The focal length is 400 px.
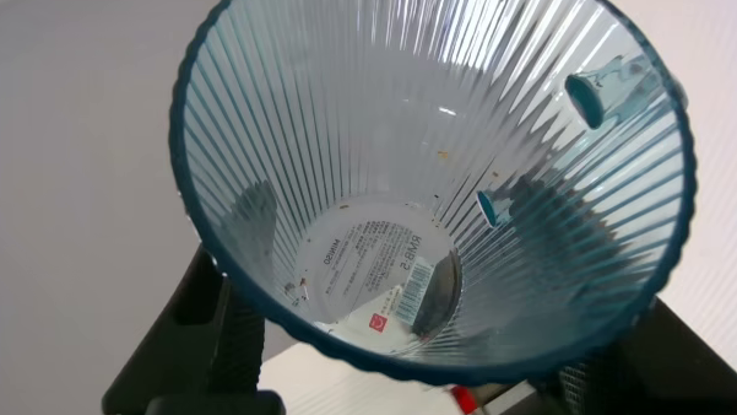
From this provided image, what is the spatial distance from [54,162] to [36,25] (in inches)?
6.78

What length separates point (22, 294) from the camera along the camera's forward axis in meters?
0.436

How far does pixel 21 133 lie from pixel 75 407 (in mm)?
319

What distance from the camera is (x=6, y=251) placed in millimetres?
440

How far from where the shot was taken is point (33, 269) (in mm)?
439

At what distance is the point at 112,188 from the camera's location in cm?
45.0

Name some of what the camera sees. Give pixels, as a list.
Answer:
- cup (437, 187)

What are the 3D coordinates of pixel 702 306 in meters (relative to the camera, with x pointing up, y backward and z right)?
(-0.076, -0.307, 0.257)

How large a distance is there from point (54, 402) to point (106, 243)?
181mm

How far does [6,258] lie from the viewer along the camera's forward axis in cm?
43.9

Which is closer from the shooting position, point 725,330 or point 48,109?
point 725,330

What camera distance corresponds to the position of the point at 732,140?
0.231 meters

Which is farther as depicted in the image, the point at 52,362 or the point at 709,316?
the point at 52,362

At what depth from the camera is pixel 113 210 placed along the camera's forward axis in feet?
1.467

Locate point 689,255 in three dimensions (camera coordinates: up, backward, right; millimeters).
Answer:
(-36, -296, 239)

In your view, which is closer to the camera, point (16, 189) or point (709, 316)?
point (709, 316)

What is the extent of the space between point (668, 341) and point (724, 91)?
0.227 metres

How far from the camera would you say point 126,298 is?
1.426ft
